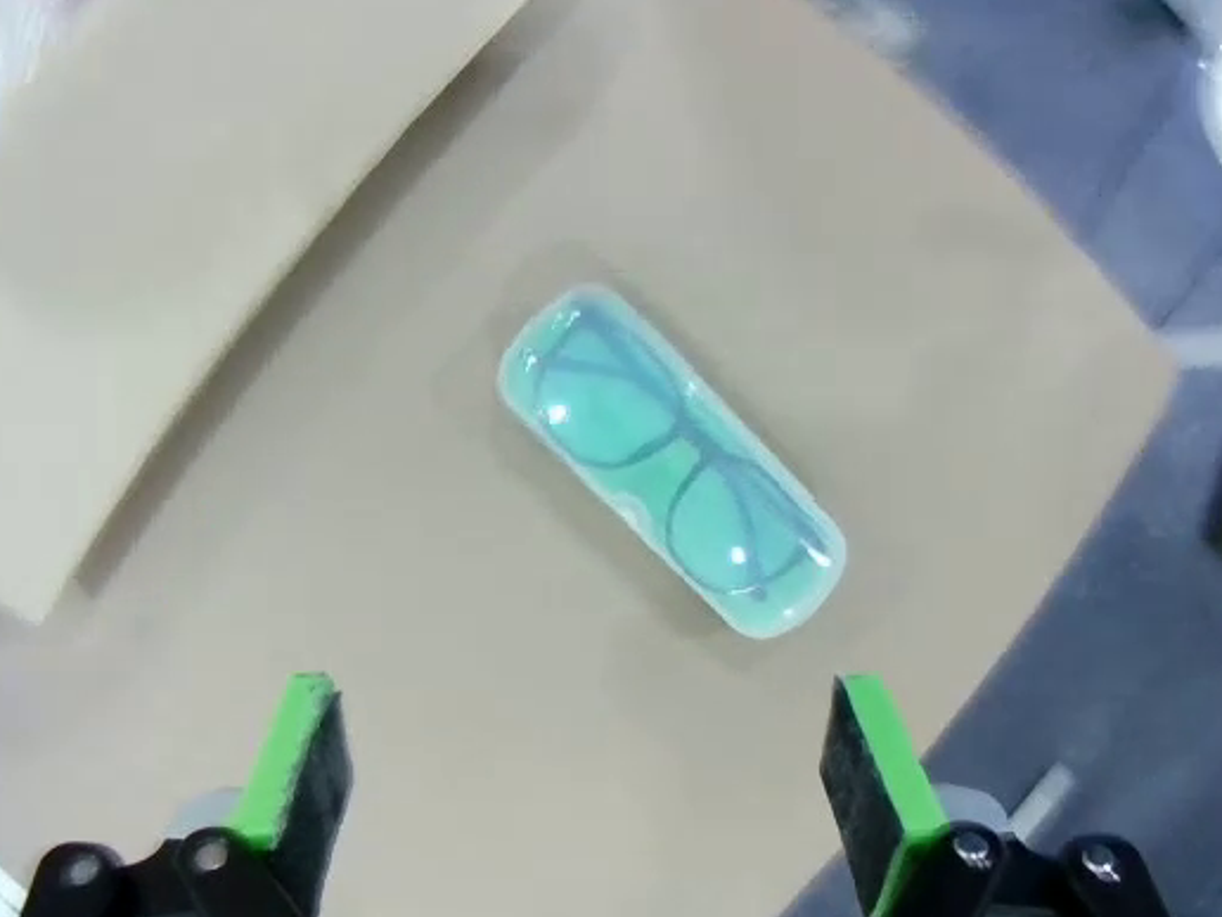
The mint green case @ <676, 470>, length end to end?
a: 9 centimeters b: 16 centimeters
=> b
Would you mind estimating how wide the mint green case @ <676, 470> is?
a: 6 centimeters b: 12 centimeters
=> a
